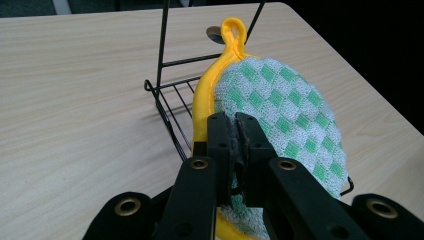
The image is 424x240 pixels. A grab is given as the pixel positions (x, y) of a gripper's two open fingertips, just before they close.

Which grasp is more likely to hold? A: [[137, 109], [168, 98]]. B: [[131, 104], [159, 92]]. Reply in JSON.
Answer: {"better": "B", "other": "blocked"}

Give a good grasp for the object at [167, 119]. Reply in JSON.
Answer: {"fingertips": [[127, 114], [167, 89]]}

